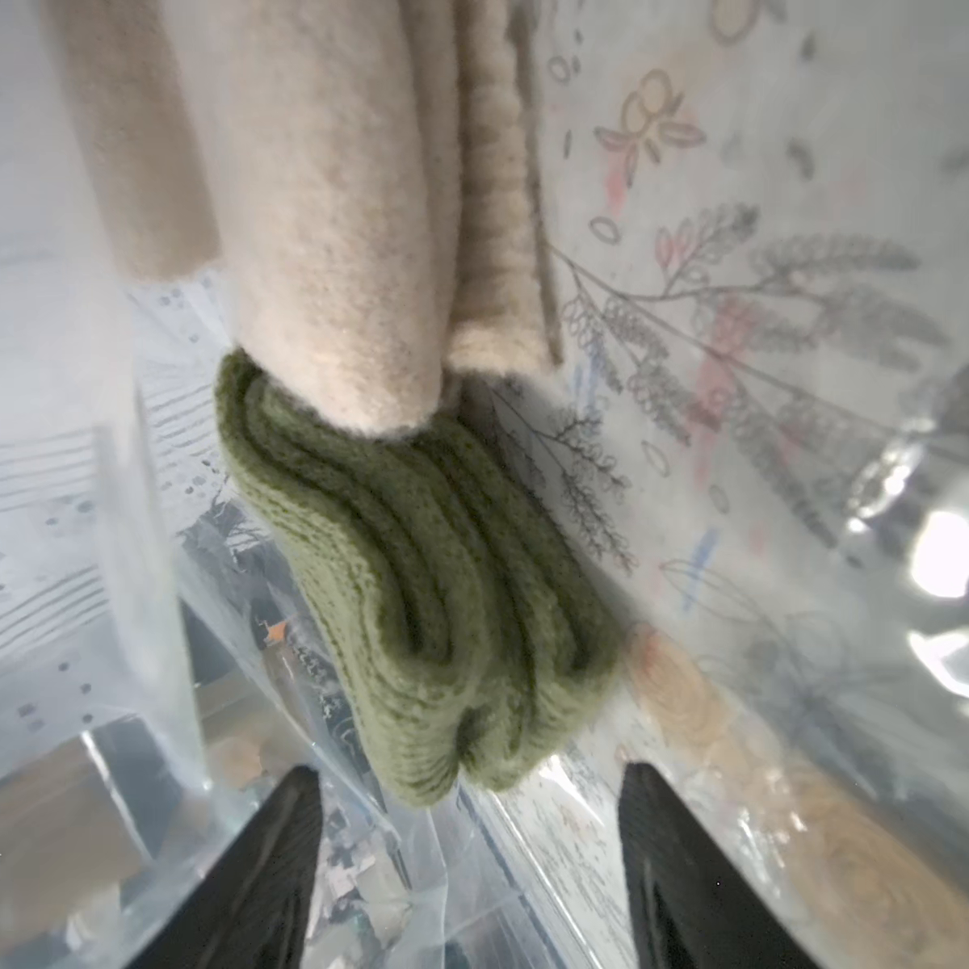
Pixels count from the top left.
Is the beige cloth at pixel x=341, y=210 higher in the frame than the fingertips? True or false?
true
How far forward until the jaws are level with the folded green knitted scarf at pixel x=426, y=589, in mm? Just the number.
39
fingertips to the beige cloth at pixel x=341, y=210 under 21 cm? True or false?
true
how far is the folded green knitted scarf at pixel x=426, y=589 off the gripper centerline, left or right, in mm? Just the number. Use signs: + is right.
-11
